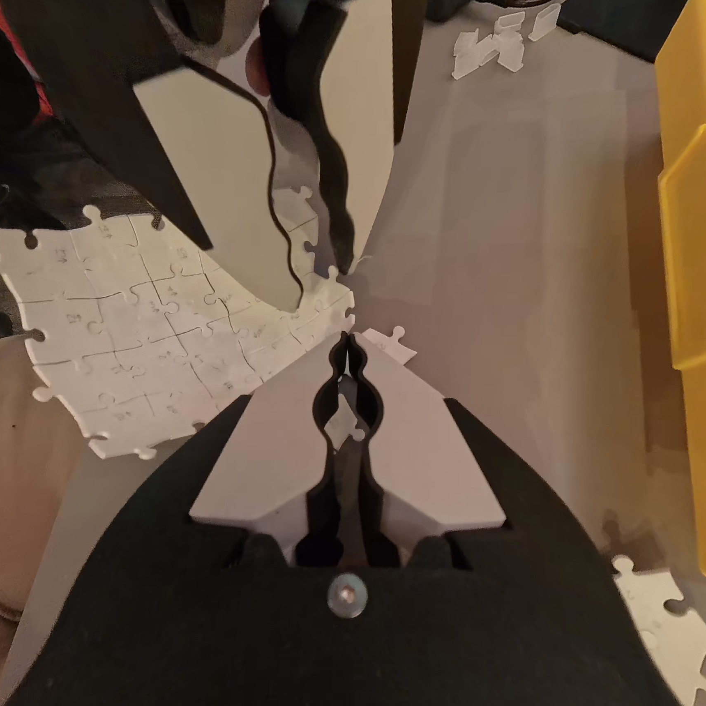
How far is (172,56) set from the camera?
71mm

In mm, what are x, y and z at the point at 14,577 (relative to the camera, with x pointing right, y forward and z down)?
(-252, 233, 169)

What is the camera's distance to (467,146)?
0.641ft

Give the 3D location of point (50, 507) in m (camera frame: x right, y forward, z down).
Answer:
(-0.217, 0.228, 0.112)

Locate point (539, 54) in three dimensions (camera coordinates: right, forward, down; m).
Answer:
(0.116, 0.219, -0.185)

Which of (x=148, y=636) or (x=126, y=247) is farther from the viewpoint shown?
(x=126, y=247)

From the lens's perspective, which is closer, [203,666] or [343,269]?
[203,666]

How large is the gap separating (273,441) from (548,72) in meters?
0.271

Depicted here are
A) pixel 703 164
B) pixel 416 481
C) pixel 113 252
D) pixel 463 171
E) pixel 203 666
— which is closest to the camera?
pixel 203 666

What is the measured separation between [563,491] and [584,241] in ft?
0.378

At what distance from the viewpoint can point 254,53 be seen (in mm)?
114

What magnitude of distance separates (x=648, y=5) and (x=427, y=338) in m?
0.246

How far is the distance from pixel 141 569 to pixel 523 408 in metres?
0.142

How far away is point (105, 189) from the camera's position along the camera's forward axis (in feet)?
4.299

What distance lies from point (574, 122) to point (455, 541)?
0.224m

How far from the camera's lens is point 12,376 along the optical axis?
9.90 inches

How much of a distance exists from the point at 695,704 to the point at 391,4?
22.8 cm

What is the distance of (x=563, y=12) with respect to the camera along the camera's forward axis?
0.723ft

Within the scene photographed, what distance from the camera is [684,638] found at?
0.105m

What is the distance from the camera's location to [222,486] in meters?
0.068

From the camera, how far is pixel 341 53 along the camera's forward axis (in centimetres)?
9.1

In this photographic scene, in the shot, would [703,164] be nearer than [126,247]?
Yes

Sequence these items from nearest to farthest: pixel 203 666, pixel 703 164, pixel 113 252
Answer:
1. pixel 203 666
2. pixel 703 164
3. pixel 113 252
